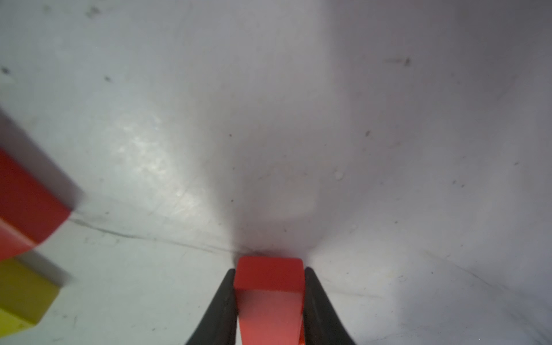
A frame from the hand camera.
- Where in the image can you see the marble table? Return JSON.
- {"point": [388, 149]}
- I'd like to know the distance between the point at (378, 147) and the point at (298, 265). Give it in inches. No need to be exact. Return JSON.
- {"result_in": 2}
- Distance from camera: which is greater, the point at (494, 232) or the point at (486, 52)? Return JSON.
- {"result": "point at (494, 232)"}
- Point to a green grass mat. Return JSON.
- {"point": null}
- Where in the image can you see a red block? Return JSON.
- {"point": [269, 286]}
